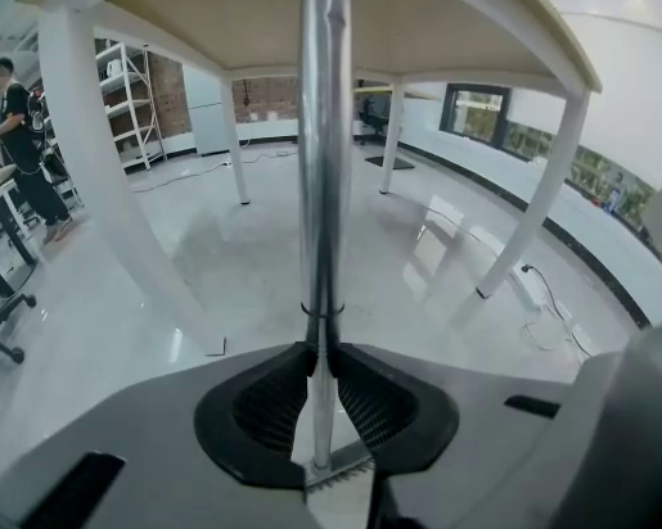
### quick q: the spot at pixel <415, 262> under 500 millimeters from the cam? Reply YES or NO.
NO

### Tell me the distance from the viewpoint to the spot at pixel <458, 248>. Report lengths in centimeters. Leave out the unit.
80.2

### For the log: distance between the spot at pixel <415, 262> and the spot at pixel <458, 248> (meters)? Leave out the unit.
0.269

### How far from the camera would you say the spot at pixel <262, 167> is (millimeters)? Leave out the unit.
1491

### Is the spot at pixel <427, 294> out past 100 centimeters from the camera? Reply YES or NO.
NO

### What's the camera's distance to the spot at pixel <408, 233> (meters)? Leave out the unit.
0.865

